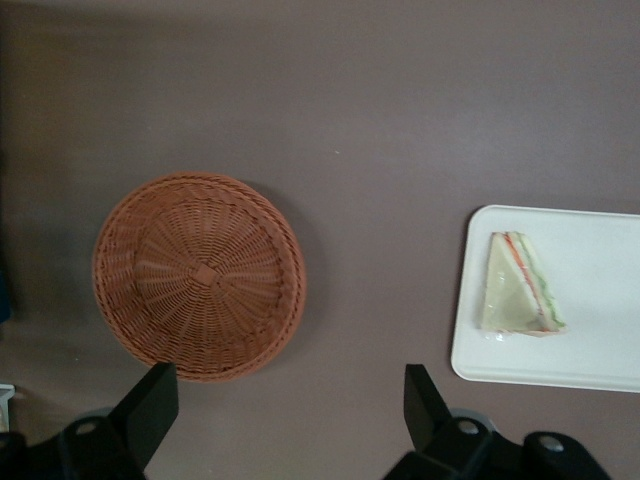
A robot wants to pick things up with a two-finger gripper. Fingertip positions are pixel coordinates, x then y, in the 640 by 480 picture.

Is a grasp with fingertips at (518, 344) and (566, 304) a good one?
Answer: Yes

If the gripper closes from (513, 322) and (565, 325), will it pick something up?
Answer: Yes

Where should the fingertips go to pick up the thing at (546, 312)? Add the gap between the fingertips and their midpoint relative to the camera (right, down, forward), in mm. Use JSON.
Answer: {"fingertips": [[527, 340], [561, 308]], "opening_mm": 67, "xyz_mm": [324, 116, 564]}

